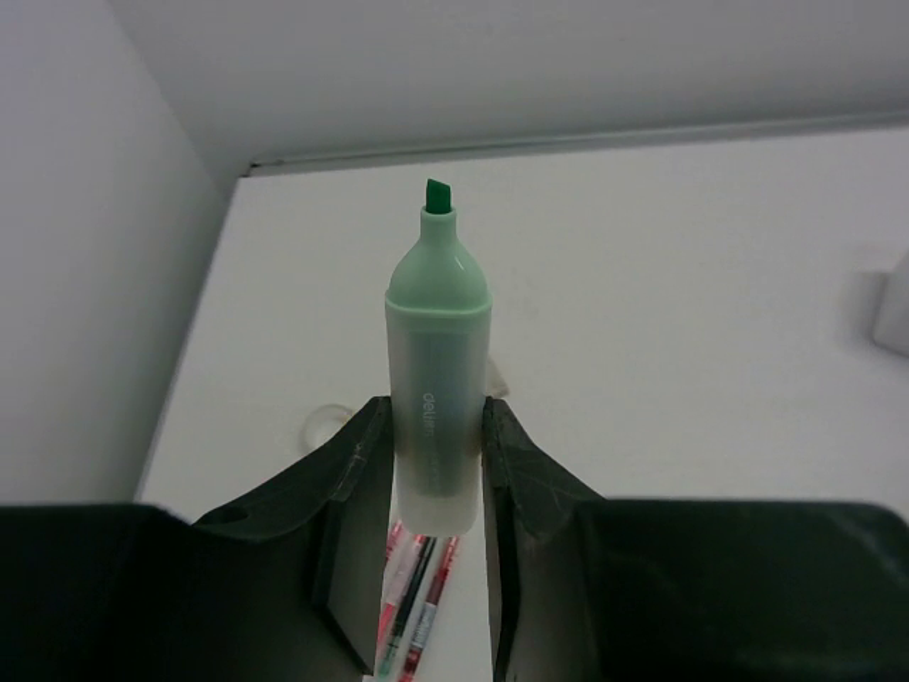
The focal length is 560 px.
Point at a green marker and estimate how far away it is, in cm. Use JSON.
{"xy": [436, 299], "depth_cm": 11.8}
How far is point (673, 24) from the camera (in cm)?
60.0
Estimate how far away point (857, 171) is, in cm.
58.6
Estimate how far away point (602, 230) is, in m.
0.582
